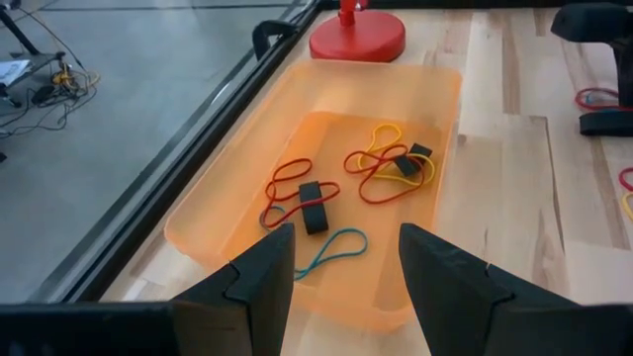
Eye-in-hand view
Sliding the orange bin near (332, 98) over to the small black block near (315, 218) would move it in the image in this vertical direction: down.
Compared with the jaws, the small black block near (315, 218) is further to the left in the image.
